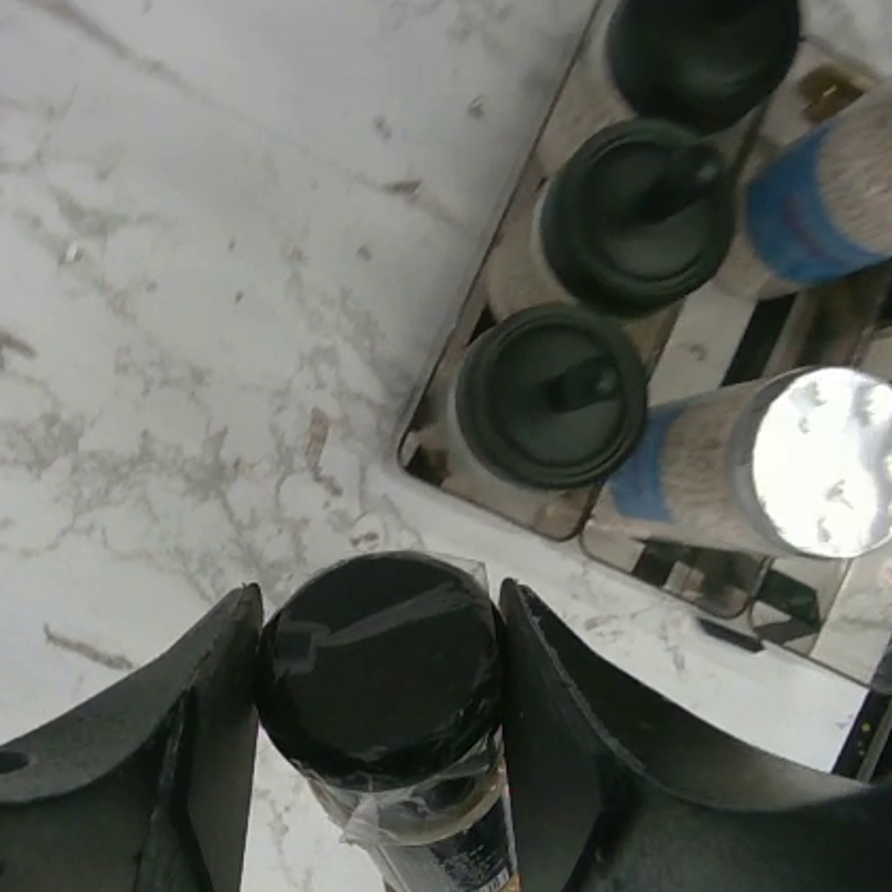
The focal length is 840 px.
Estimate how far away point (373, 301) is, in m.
0.376
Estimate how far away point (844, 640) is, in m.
0.406
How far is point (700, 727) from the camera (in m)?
0.086
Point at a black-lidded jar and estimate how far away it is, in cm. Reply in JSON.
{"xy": [626, 229], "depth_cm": 27.0}
